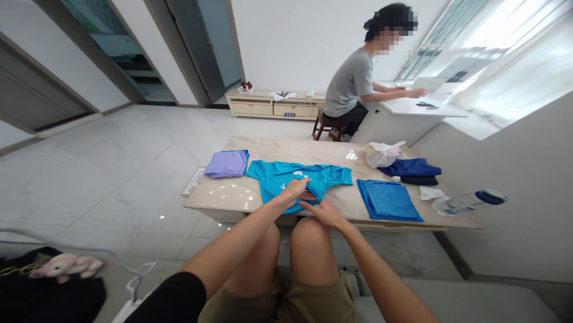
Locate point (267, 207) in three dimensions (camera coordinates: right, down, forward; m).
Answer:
(-0.039, 0.140, 0.325)

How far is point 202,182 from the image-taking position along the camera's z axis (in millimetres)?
750

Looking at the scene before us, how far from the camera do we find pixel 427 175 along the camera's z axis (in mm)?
773

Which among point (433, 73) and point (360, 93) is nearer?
point (360, 93)

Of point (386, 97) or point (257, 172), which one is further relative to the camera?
point (386, 97)

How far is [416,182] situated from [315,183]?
2.327 ft

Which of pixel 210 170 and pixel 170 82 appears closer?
pixel 210 170

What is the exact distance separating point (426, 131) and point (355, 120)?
0.548 metres

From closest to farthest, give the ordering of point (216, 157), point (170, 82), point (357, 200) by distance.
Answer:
point (357, 200)
point (216, 157)
point (170, 82)

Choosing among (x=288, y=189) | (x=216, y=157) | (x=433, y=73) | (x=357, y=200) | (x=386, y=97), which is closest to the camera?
(x=288, y=189)

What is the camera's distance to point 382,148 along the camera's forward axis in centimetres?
79.2

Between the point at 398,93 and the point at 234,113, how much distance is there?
1.956m

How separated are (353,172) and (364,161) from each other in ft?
0.517

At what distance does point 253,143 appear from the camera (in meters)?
1.015

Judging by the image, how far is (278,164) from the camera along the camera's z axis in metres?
0.837

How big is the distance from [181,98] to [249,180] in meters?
2.757

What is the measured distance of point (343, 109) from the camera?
1297mm

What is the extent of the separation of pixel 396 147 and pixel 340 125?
74.6 centimetres

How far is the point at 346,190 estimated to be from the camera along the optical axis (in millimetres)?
721

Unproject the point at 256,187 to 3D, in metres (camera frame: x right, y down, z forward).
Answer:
(-0.143, 0.171, 0.715)

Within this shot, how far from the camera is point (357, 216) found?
0.614m

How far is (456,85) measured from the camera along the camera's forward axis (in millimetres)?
1719

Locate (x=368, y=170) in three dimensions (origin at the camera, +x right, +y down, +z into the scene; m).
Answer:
(0.509, 0.069, 0.844)
